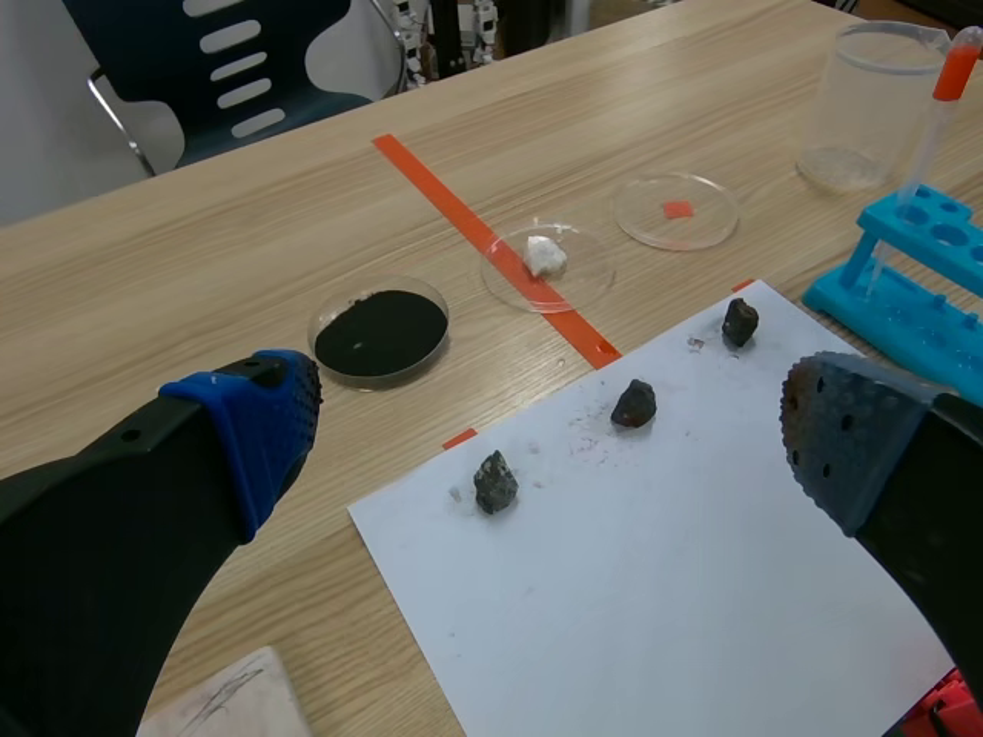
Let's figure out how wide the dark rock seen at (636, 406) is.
approx. 22 mm

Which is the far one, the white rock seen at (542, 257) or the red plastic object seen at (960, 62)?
the white rock

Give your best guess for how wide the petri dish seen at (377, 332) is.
approx. 92 mm

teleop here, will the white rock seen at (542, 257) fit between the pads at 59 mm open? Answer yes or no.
yes

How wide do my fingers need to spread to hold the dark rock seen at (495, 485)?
approx. 23 mm

